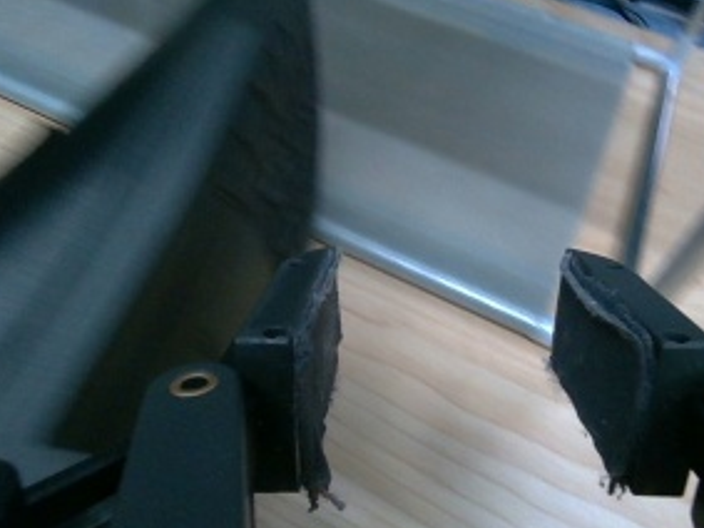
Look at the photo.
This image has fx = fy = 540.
[request] Which is farther away in this picture, pixel (565, 160) or pixel (615, 414)?
[reply] pixel (565, 160)
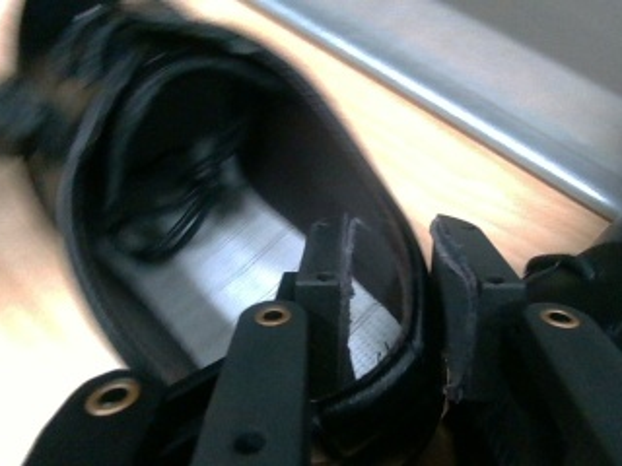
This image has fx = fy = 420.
[request] Which is farther away in this picture, pixel (74, 358) or pixel (597, 138)?
[reply] pixel (597, 138)
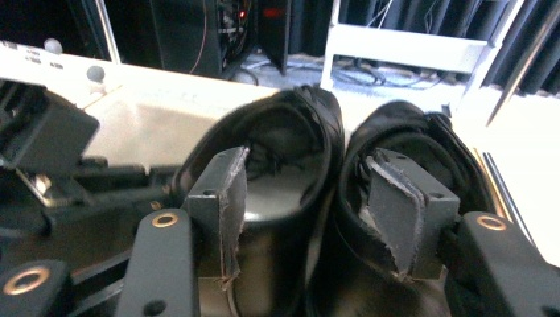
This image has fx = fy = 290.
[request] Which is farther away in this picture, pixel (245, 42) or pixel (210, 31)?
[reply] pixel (245, 42)
